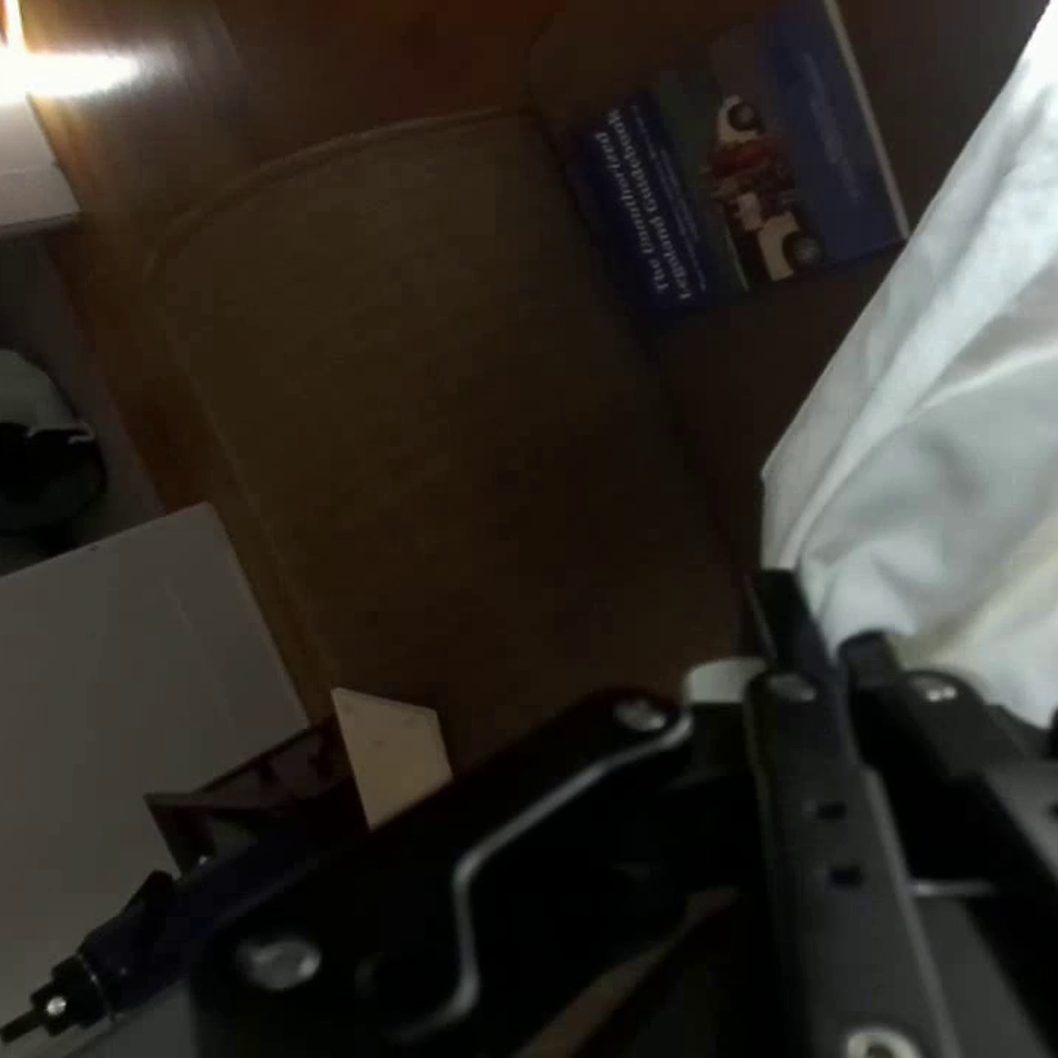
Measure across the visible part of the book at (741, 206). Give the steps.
Real size ~ 15.1 cm
Opposite edges: (694, 64), (767, 283)
Size in pixels = sqrt((767 - 694)**2 + (283 - 64)**2) = 231 px
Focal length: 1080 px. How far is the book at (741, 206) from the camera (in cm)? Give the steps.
Depth = focal length * real size / size in pixels = 1080 * 15.1 / 231 = 70.6 cm
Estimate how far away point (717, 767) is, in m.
0.122
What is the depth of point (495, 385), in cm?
78.7
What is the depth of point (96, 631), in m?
2.526
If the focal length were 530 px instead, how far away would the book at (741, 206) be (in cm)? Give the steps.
Depth = focal length * real size / size in pixels = 530 * 15.1 / 231 = 34.6 cm
